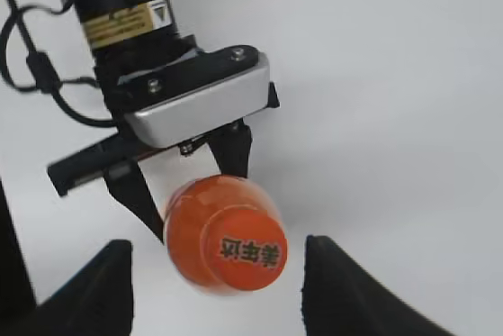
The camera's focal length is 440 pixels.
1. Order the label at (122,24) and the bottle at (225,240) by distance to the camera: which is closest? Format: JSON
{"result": "bottle"}
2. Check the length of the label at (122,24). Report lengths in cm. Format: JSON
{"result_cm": 5}
